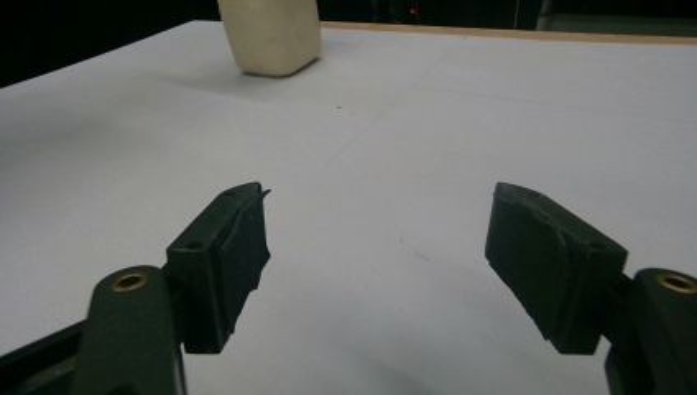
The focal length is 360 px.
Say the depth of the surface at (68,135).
12.9 inches.
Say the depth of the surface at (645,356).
2.2 inches.
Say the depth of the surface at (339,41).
17.7 inches.
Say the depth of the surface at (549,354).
5.1 inches.
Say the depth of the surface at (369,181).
8.7 inches.
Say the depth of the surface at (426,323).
5.7 inches.
